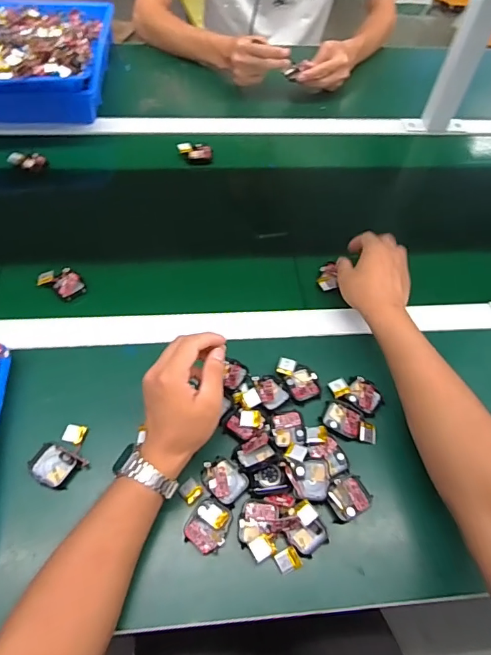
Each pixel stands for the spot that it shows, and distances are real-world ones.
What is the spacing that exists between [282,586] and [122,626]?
0.146 m

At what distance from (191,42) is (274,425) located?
75.7cm

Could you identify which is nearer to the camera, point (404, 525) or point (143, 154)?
point (404, 525)

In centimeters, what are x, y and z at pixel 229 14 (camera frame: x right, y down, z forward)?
(-3.4, -67.7, 96.1)

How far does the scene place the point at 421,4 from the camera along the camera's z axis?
7.214ft

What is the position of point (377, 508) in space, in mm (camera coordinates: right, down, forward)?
(137, 187, 459)

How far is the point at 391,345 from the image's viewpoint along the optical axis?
1.553 ft

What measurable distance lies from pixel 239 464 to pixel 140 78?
769 millimetres

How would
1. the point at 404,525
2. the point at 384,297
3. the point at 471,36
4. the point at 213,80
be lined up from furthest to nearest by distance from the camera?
the point at 213,80
the point at 471,36
the point at 384,297
the point at 404,525

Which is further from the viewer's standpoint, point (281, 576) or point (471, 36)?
point (471, 36)

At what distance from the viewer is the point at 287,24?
38.64 inches

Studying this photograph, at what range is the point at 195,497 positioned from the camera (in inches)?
17.65

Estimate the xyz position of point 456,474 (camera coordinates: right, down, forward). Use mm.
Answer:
(192, 133, 403)

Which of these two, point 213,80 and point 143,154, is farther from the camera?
point 213,80

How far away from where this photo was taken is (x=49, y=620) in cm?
34.0

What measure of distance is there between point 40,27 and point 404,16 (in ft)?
7.140

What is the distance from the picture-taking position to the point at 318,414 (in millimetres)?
504

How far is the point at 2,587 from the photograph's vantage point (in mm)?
403

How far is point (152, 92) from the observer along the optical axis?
0.842 metres

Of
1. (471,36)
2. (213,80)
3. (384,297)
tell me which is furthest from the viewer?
(213,80)

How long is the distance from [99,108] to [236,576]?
29.80 inches

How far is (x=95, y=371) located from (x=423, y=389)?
36.6 centimetres

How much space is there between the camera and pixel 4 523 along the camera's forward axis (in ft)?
1.424
